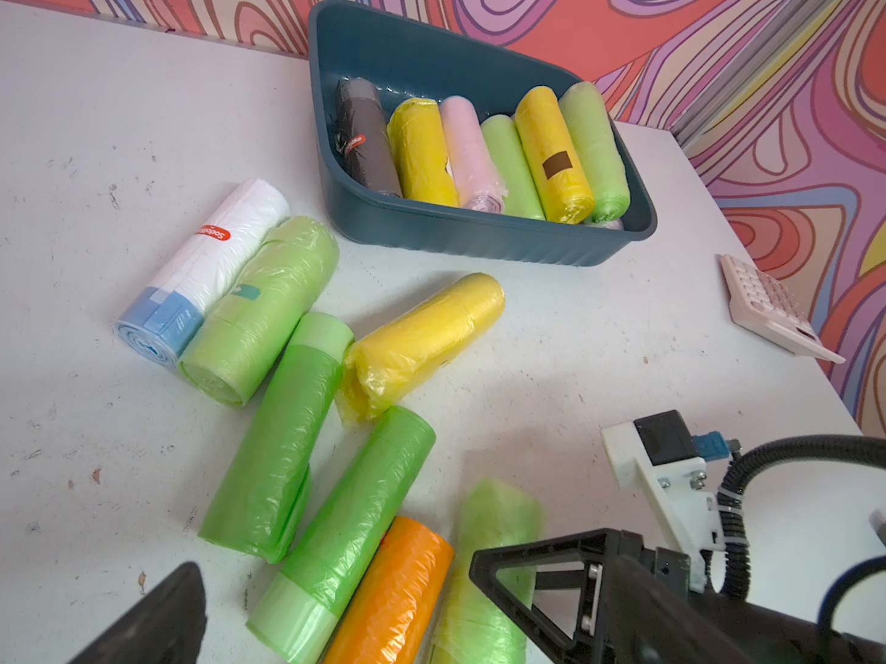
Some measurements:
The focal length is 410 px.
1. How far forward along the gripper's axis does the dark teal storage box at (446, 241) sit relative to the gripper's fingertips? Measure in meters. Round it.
about 0.30 m
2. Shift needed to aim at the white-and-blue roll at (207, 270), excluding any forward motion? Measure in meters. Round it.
0.13 m to the left and 0.01 m up
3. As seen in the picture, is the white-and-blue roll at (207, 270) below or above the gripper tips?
above
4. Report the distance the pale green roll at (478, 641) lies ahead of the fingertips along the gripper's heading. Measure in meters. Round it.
about 0.07 m
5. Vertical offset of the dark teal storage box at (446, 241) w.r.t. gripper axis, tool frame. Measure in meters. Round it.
0.01 m up
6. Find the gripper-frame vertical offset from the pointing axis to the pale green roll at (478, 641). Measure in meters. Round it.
0.15 m down
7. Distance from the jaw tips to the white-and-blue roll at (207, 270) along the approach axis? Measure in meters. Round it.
about 0.20 m
